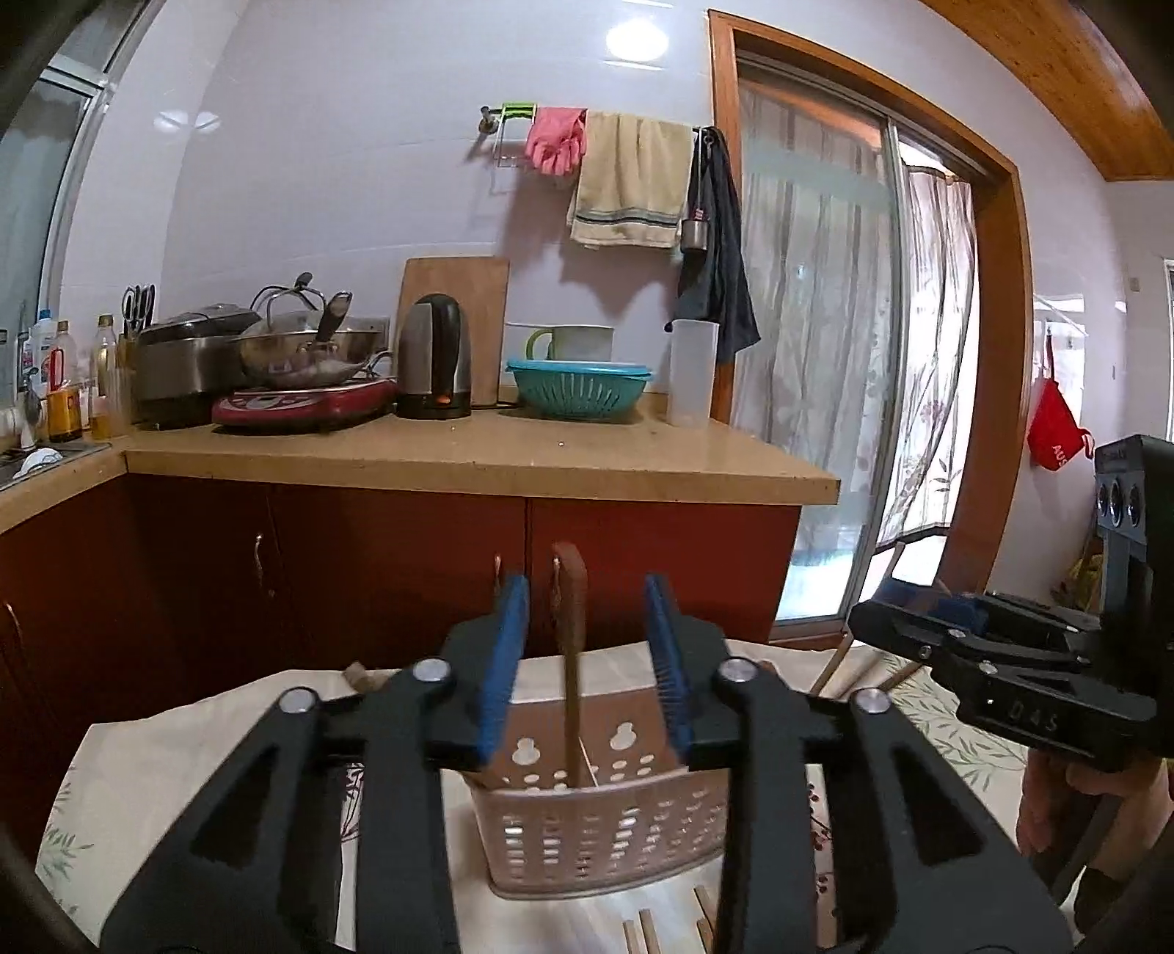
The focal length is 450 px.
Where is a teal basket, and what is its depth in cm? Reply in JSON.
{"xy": [560, 389], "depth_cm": 81.5}
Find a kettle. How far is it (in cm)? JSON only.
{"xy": [434, 379], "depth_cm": 76.3}
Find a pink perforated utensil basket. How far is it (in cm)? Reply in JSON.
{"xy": [650, 820], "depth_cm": 18.1}
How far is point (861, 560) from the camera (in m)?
1.409
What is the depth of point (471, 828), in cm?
24.5
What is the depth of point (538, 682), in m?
0.447
